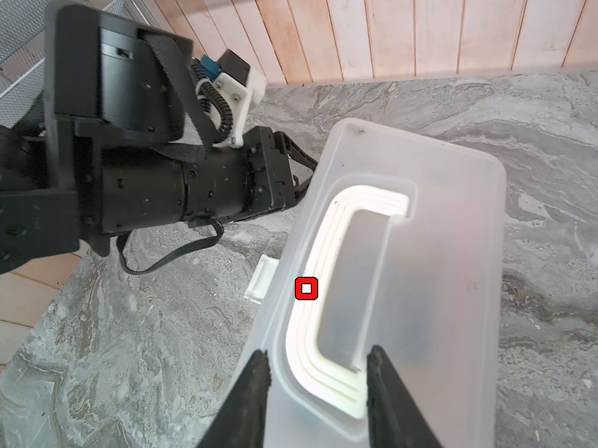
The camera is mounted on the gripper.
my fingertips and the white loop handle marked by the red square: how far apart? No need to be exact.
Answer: approx 4 centimeters
